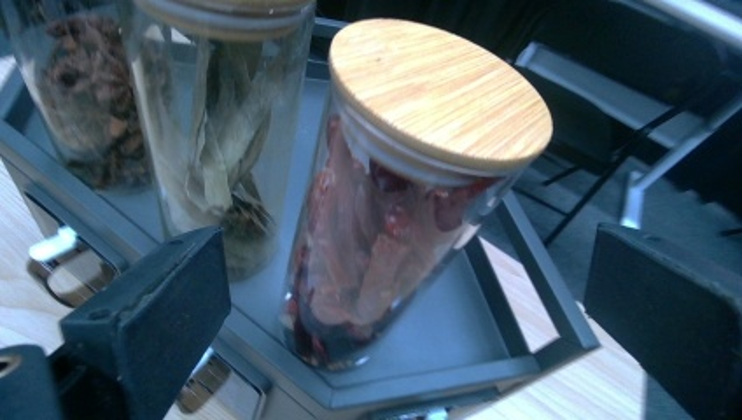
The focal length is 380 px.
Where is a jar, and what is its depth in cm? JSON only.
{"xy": [436, 130], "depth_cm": 9.3}
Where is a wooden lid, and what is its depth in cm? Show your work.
Location: (440, 93)
Endpoints: (333, 41), (542, 146)
Apparent span = √((542 − 333)² + (146 − 41)²) = 234 px
Actual span ≈ 6.4 cm
Depth = focal length × actual span ÷ apparent span = 380 × 6.4 ÷ 234 = 10.4 cm
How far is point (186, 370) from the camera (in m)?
0.073
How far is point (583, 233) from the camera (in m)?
1.497
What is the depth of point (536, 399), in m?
0.359
